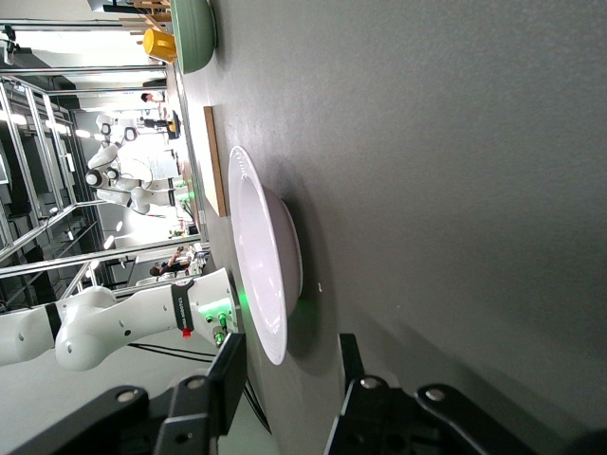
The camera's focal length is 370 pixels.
Comparing the spot at pixel (x=162, y=40) with the spot at pixel (x=550, y=246), the nearer to the camera is the spot at pixel (x=550, y=246).
The spot at pixel (x=361, y=234) lies at a distance from the spot at pixel (x=329, y=309) of about 3.7 inches.
Between the spot at pixel (x=274, y=221) and the spot at pixel (x=107, y=312), the one closer to the camera is the spot at pixel (x=274, y=221).
